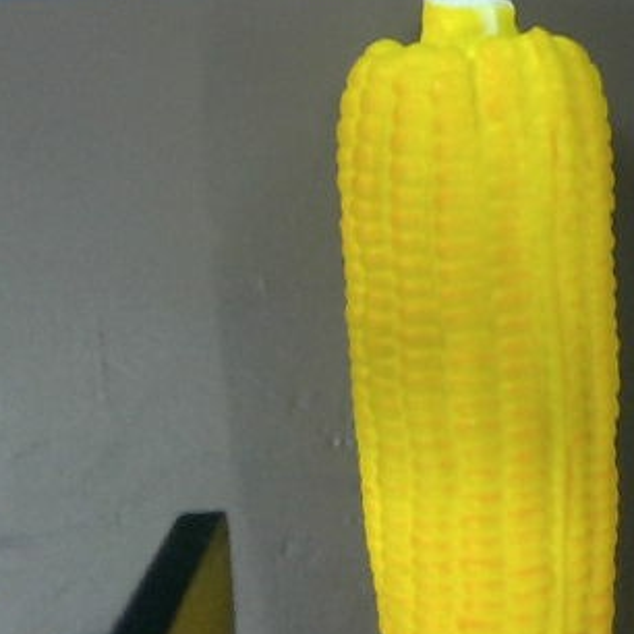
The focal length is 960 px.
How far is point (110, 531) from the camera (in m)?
0.20
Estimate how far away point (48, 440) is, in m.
0.20
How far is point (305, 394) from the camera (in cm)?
20.5
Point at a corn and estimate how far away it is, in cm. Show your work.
Location: (475, 143)
Edges: (351, 340), (614, 333)
Size in the image = √((614 - 351)² + (340 - 333)²) = 263 px
Physical size ≈ 4.7 cm
Distance = focal length × physical size / size in the image = 960 × 4.7 / 263 = 17.2 cm
